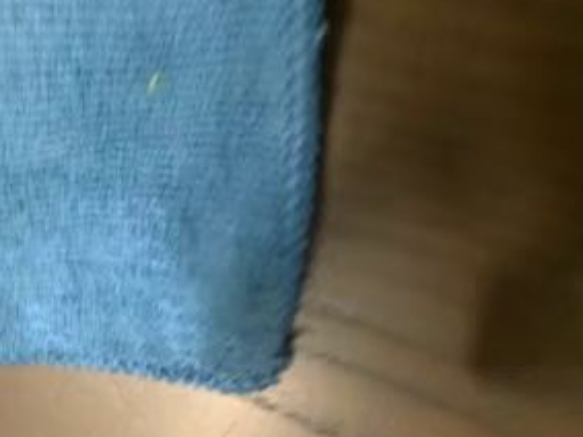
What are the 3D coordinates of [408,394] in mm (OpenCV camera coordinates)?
(20, 30, 116)

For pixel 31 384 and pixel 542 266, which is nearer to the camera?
pixel 542 266

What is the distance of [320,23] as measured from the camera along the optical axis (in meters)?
0.100

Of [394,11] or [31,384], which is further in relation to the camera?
[31,384]

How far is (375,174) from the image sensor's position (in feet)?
0.349

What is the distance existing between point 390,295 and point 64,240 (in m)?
0.057

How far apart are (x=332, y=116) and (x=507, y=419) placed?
0.058 m

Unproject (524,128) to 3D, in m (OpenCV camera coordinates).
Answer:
(0.032, -0.012, 0.100)

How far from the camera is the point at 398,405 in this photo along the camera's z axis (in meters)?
0.117

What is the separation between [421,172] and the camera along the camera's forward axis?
10.5 centimetres

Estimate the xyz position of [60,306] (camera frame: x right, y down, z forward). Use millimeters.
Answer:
(-43, 16, 120)

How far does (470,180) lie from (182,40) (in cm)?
4.8

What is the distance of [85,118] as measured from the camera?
109 mm

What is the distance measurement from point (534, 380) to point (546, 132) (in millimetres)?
39

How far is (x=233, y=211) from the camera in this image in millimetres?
110

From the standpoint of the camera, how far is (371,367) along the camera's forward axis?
11.6 cm

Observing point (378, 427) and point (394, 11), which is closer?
point (394, 11)

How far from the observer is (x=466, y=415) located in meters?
0.115

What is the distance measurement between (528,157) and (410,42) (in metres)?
0.024

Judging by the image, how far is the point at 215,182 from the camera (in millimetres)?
109

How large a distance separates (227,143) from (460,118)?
35 mm
